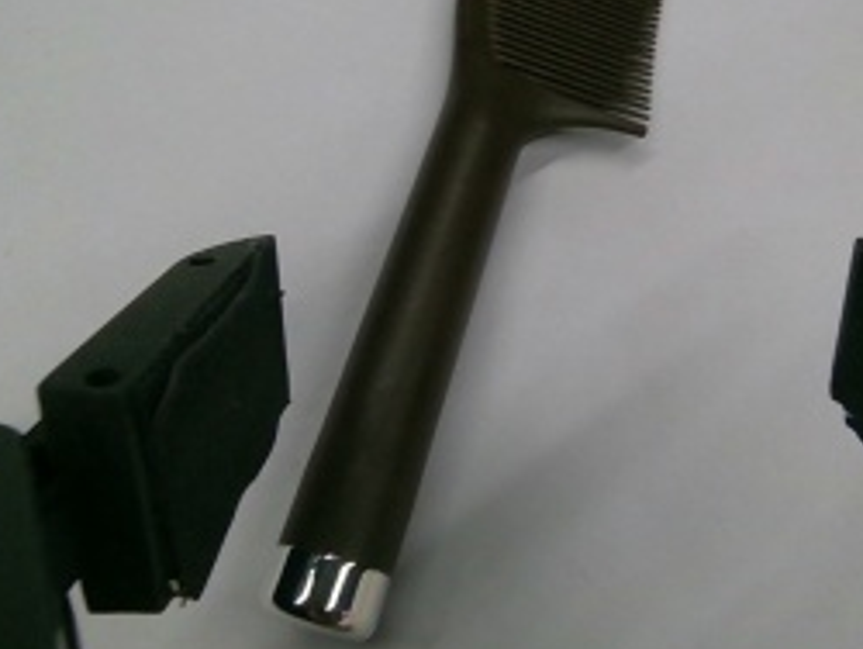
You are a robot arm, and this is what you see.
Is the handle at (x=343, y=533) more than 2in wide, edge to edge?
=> nope
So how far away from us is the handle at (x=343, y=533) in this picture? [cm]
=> Maybe 11.5cm.
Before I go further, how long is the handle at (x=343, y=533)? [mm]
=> I'd guess 103mm.
